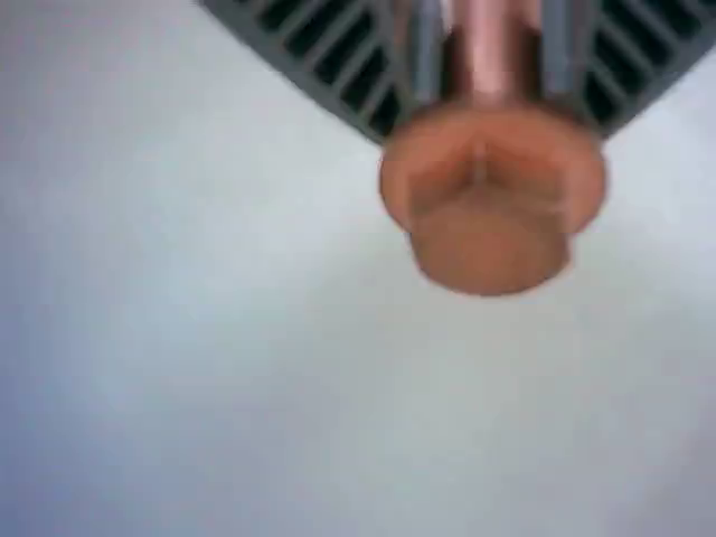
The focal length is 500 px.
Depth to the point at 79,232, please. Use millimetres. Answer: Estimated at 146 mm.
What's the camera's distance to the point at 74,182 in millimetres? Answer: 139 mm or so.
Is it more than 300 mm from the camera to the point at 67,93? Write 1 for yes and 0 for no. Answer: 0
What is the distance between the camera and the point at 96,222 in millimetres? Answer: The depth is 144 mm.
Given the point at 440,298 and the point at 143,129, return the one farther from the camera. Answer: The point at 440,298 is more distant.
